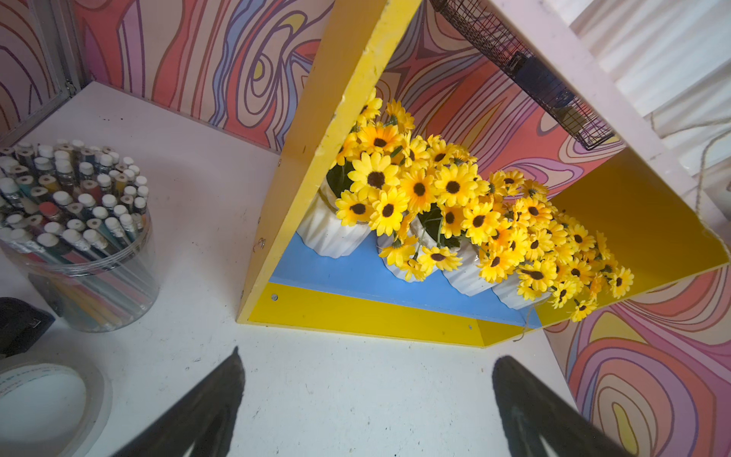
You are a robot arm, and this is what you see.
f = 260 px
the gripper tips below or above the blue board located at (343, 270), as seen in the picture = below
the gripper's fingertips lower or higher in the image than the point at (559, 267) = lower
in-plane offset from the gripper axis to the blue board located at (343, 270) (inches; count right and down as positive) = (-1, 4)
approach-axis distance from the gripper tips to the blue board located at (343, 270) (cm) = 19
